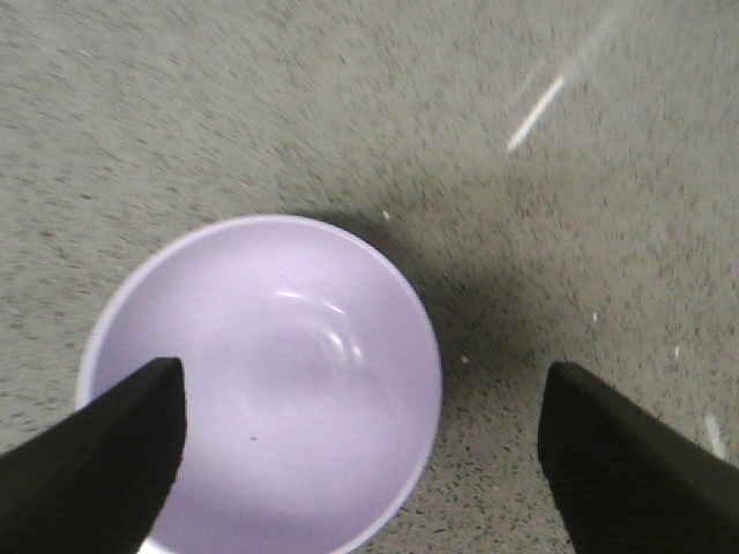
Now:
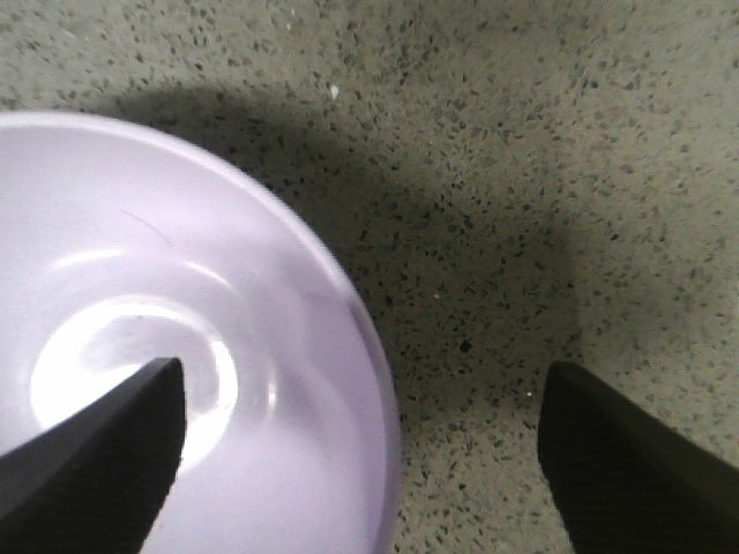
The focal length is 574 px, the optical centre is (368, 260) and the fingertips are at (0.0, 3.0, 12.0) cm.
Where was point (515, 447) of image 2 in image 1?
[499, 422]
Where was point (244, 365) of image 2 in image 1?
[349, 361]
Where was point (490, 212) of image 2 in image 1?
[475, 281]
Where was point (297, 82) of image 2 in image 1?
[366, 210]
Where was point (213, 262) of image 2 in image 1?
[333, 299]
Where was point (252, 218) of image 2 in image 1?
[358, 264]
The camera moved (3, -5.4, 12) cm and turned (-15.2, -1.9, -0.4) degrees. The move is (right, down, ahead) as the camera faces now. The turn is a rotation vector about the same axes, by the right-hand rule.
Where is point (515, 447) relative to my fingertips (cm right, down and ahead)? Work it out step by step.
Match in image 1: (499, 422)
Lens distortion: small
Without the rotation = (499, 422) rotated by (15.2, 1.9, 0.4) degrees = (513, 267)
Shift in y = 267 - 447 = -180 px
Pixels from centre = 267 - 260 = 7 px
Depth = (focal length * move down - pixels from centre * move ahead) / shift = (574 * (-5.4) - 7 * 12) / (-180) = (-3099.6 - 84) / (-180) = -3183.6 / (-180) = 17.7 cm
Right of the camera = (x - centre x) * depth / focal length = (515 - 368) * 17.7 / 574 = 4.5 cm
Down from the camera = (y - centre y) * depth / focal length = (447 - 260) * 17.7 / 574 = 5.8 cm
Offset = (right, down, depth) - fingertips = (4.5, 5.8, 17.7) - (0.0, 3.0, 12.0) = (4.5, 2.8, 5.7) cm
Between the fingers? no
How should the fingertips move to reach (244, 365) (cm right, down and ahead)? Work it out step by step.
Match in image 1: (349, 361)
Lens distortion: small
Without the rotation = (349, 361) rotated by (15.2, 1.9, 0.4) degrees = (368, 207)
Shift in y = 207 - 365 = -158 px
Pixels from centre = 207 - 260 = -53 px
Depth = (focal length * move down - pixels from centre * move ahead) / shift = (574 * (-5.4) - (-53) * 12) / (-158) = (-3099.6 - (-636)) / (-158) = -2463.6 / (-158) = 15.6 cm
Right of the camera = (x - centre x) * depth / focal length = (244 - 368) * 15.6 / 574 = -3.4 cm
Down from the camera = (y - centre y) * depth / focal length = (365 - 260) * 15.6 / 574 = 2.9 cm
Offset = (right, down, depth) - fingertips = (-3.4, 2.9, 15.6) - (0.0, 3.0, 12.0) = (-3.4, -0.1, 3.6) cm
Between the fingers? no
